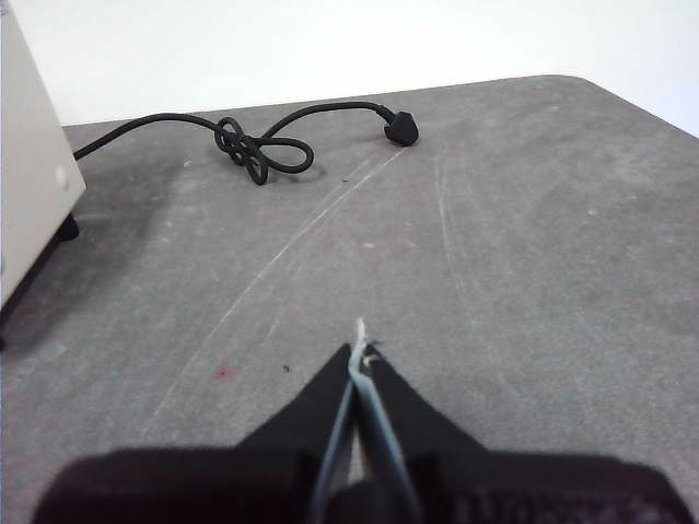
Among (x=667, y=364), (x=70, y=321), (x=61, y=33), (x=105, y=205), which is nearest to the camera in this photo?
(x=667, y=364)

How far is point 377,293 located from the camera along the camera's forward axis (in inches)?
13.06

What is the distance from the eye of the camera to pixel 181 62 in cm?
65.8

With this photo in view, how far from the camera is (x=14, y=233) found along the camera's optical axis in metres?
0.332

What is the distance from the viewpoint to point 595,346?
0.909 feet

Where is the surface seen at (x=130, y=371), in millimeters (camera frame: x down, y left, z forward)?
(64, 127, 290)

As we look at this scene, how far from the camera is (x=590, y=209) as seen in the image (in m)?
0.397

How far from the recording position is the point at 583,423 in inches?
9.36

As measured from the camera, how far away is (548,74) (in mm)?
705

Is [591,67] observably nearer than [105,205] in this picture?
No

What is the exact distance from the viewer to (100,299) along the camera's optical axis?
351 millimetres

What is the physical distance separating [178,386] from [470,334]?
0.170 m

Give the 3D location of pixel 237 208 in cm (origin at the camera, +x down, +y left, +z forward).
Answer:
(-4.9, 10.1, 44.9)

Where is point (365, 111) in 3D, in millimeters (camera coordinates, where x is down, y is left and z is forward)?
(-199, -22, 648)

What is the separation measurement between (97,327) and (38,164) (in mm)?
140

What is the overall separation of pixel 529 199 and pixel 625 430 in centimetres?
23.0

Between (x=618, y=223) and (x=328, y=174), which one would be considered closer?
(x=618, y=223)

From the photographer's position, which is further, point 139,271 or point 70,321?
point 139,271

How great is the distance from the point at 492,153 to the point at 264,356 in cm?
33.3

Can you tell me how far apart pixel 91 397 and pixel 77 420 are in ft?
0.050

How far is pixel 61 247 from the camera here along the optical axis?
413 mm

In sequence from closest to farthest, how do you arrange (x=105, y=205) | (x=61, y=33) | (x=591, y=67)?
(x=105, y=205) < (x=61, y=33) < (x=591, y=67)

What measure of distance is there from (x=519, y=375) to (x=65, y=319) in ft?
0.953
